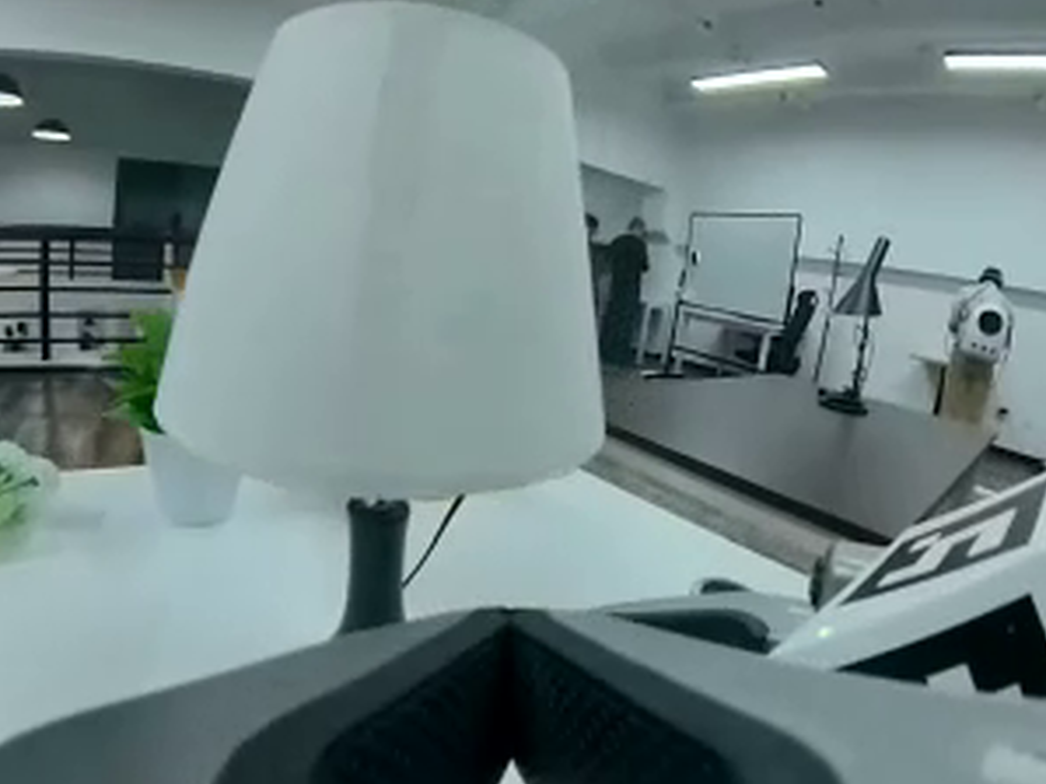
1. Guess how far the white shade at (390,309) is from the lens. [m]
Approx. 0.162 m.
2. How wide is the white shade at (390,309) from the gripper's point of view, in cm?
Approx. 14.8 cm.
